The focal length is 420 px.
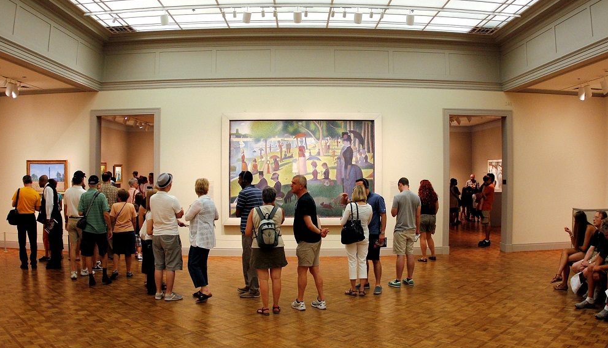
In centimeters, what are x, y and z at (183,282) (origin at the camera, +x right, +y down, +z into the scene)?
(-209, 187, 731)

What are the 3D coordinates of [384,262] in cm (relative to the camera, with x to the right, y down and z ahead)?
(176, 192, 917)

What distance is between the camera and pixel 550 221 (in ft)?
34.9

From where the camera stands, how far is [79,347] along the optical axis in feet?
14.3

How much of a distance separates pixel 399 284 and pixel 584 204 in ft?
23.5

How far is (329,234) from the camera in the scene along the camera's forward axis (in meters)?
9.78

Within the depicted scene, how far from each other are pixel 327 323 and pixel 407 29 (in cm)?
713

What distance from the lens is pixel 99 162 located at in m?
10.3

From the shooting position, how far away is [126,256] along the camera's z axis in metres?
7.56

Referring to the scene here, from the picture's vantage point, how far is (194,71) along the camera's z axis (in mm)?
9923

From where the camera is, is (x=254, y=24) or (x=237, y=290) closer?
(x=237, y=290)

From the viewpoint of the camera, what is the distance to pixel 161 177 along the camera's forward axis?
19.7 feet

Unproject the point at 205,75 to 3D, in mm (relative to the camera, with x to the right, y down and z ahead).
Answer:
(-2336, -2322, 9893)

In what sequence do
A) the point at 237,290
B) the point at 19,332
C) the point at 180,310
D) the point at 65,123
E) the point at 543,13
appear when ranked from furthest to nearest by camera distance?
1. the point at 65,123
2. the point at 543,13
3. the point at 237,290
4. the point at 180,310
5. the point at 19,332

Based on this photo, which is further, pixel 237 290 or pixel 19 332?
pixel 237 290

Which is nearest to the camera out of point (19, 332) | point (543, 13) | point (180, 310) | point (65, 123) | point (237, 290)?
point (19, 332)

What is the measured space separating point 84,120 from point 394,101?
7.51 m

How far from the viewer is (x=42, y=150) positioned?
1045 cm

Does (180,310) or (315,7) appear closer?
(180,310)

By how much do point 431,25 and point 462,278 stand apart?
554 centimetres

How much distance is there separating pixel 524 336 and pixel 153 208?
4979 mm

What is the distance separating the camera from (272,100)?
9867mm

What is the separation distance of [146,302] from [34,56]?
5.23 m
